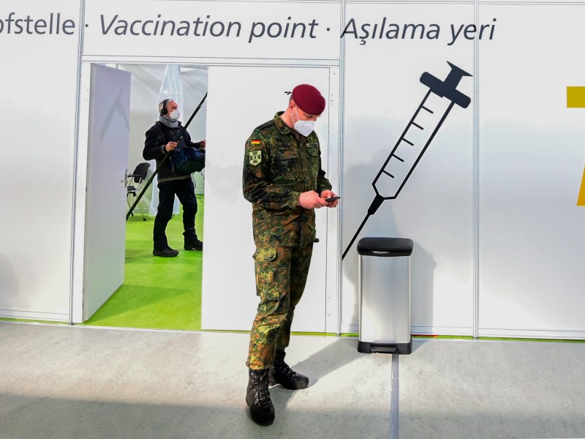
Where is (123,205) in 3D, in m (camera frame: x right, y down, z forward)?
(-1.42, -0.12, 4.42)

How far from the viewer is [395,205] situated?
12.0 feet

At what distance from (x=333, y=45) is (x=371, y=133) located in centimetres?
66

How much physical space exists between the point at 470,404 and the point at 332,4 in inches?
105

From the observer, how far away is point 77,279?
148 inches

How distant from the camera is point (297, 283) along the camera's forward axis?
2670 millimetres

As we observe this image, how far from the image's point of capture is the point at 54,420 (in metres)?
2.38

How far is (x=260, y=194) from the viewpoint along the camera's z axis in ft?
7.94

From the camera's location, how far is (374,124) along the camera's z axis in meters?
3.64

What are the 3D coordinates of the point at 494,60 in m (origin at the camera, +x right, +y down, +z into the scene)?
(1.39, -1.09, 3.62)

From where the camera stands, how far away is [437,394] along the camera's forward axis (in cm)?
274

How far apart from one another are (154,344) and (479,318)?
222cm

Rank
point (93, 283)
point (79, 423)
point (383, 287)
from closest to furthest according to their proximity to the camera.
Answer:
1. point (79, 423)
2. point (383, 287)
3. point (93, 283)

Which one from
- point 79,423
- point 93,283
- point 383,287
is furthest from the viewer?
point 93,283

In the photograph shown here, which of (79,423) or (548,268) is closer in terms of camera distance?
(79,423)

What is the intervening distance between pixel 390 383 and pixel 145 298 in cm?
231

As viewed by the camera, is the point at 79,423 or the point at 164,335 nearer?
the point at 79,423

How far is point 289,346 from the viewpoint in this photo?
11.3 ft

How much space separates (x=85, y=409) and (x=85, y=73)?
2.34 metres

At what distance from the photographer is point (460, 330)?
3663 millimetres

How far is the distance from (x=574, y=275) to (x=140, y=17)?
3517 mm

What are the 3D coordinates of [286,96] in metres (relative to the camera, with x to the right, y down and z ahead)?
(-0.04, -0.86, 3.65)
